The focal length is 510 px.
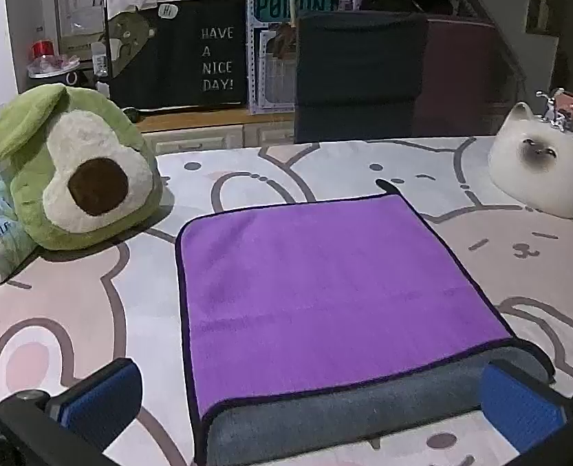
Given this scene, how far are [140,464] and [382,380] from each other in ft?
0.655

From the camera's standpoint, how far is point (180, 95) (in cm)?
222.9

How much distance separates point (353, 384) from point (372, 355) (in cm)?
3.9

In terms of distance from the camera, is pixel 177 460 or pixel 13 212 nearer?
pixel 177 460

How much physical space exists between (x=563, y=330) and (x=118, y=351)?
42.1 cm

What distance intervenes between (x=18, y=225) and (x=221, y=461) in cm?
34.6

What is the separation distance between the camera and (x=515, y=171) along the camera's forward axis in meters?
0.645

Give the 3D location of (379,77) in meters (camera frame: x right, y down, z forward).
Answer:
(0.258, -0.438, 1.387)

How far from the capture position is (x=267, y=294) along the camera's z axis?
489 mm

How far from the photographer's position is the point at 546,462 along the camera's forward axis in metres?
0.069

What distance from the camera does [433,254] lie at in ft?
1.796

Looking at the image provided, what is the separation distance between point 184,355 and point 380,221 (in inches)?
11.44

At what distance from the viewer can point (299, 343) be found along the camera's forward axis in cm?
43.5

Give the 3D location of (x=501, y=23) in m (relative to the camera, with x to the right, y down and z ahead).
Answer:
(1.026, -1.021, 2.190)

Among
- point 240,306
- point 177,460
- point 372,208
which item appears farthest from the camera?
point 372,208

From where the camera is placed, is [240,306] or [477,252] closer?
[240,306]

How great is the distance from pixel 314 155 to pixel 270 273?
295 mm

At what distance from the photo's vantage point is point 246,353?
42.4 cm

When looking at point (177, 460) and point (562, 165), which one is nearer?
point (177, 460)

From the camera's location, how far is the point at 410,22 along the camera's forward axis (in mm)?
1323

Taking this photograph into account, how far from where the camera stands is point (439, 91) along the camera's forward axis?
208.5cm

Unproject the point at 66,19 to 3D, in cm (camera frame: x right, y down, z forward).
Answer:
(-110.3, -106.1, 224.1)

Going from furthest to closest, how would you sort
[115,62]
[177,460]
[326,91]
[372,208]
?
[115,62] → [326,91] → [372,208] → [177,460]
